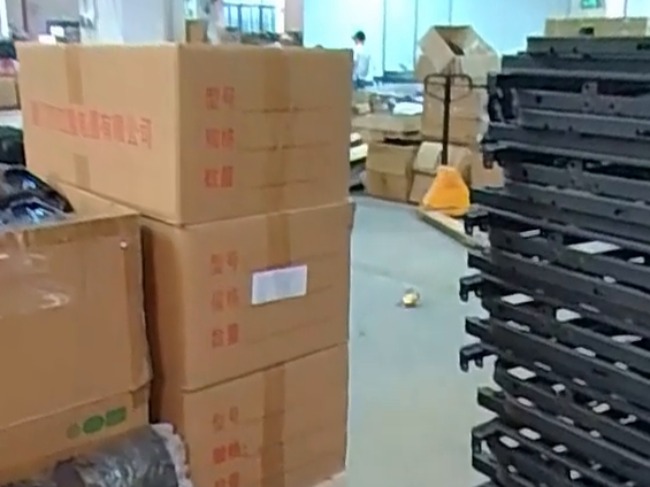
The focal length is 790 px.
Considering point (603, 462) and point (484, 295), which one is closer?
point (603, 462)

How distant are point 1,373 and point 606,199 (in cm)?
92.9

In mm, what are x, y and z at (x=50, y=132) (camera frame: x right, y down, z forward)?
(-508, -205, 1454)

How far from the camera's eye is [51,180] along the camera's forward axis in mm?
1466

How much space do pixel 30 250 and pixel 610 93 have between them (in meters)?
0.921

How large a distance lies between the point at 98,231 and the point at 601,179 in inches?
30.08

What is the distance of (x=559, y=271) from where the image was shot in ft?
4.302

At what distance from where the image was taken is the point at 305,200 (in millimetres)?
1241

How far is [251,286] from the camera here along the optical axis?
1.240 meters

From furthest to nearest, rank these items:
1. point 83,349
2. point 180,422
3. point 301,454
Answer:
point 301,454 → point 180,422 → point 83,349

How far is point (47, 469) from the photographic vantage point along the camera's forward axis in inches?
42.66

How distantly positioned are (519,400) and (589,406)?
0.145m

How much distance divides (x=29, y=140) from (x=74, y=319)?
0.602 meters

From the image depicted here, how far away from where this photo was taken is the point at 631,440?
1251mm

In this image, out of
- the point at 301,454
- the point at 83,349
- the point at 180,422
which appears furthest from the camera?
the point at 301,454

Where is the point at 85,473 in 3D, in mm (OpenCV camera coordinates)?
(-328, 316, 1078)

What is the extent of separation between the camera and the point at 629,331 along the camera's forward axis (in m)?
1.256

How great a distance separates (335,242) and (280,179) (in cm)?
14.8

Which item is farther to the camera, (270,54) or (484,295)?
(484,295)

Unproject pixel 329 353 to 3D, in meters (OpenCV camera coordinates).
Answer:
(0.008, 0.191, 1.370)

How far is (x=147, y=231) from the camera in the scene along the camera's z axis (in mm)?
1176

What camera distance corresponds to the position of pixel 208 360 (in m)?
1.215
